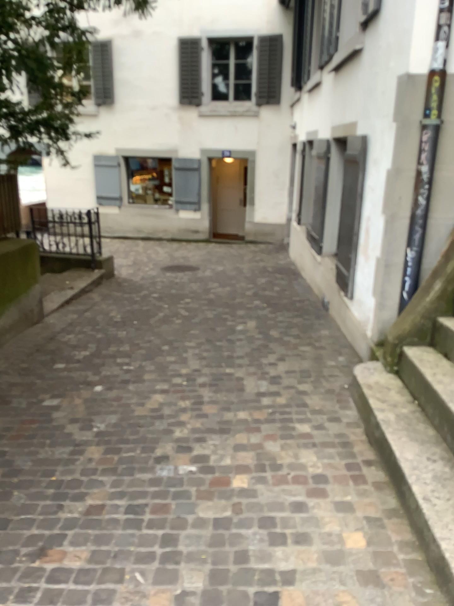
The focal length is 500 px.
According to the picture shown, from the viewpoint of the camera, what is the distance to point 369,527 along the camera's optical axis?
7.17 feet

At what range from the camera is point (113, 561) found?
79.7 inches

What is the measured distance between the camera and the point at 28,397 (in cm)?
362

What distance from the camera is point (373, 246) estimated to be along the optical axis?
4.00 metres

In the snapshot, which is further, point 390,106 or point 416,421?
point 390,106

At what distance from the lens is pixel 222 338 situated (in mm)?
4855

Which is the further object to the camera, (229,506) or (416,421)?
(416,421)

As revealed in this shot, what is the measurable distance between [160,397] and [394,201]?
221 cm

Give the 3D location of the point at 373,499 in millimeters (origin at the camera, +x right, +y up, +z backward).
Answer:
(701, -963, -2369)

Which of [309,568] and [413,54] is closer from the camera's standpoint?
[309,568]

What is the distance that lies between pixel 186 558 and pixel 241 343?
2.75 metres

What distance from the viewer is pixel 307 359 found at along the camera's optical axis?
4207 mm

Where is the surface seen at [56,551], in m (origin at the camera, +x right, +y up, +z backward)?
(-0.71, -1.06, -2.08)

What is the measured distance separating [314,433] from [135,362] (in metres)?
1.87

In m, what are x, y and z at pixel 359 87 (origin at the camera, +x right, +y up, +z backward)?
(1.26, 1.97, -4.72)

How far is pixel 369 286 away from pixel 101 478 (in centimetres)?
251

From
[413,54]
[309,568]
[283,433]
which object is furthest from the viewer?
[413,54]

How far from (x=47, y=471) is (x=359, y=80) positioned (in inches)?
167

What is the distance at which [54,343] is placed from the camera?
191 inches

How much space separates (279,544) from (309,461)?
660mm

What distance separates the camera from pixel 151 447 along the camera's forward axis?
9.50 ft

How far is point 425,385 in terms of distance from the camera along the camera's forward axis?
9.34 ft

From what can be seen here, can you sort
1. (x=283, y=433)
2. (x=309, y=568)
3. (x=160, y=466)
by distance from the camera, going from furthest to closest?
(x=283, y=433) > (x=160, y=466) > (x=309, y=568)
